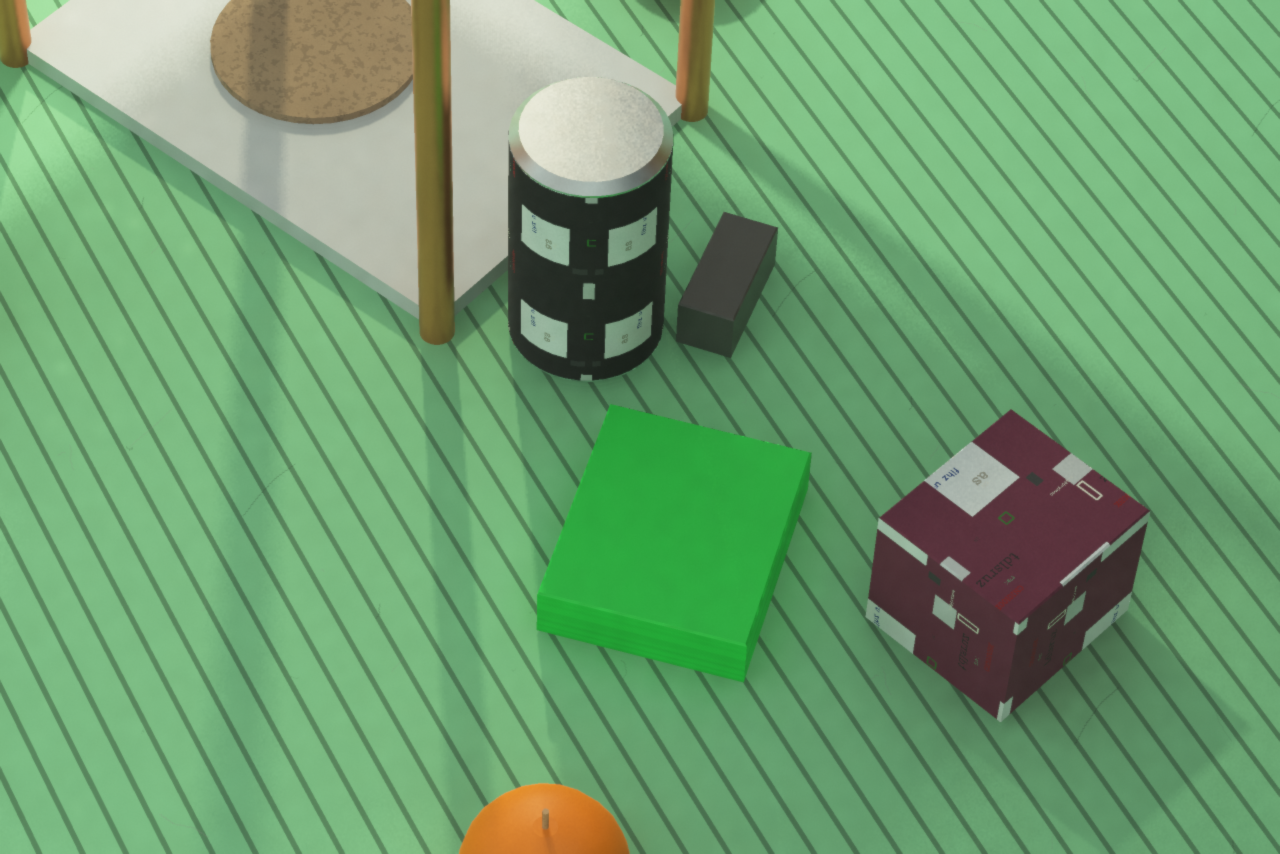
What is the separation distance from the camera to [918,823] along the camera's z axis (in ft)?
4.54

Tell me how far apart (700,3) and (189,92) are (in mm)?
233

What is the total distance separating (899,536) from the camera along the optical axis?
4.563ft

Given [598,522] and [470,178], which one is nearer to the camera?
[598,522]

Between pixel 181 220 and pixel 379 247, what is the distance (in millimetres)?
90

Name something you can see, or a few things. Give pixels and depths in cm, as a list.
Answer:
- coaster (313,56): 161.6 cm
- block (726,284): 152.2 cm

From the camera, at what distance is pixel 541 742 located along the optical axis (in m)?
1.40

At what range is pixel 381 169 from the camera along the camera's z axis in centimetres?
157.9

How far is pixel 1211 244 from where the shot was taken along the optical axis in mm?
1579

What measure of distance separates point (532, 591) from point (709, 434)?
3.84 inches

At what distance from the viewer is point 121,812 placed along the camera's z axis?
4.515 ft

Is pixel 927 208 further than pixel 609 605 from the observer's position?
Yes

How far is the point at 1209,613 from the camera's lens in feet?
4.76

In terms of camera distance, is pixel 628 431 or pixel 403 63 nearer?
pixel 628 431

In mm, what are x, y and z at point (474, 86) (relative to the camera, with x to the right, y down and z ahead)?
(-74, -152, 1613)

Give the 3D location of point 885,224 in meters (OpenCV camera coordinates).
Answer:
(0.107, -0.089, 1.580)

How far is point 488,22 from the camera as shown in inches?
64.53

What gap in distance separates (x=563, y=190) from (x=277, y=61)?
240 millimetres
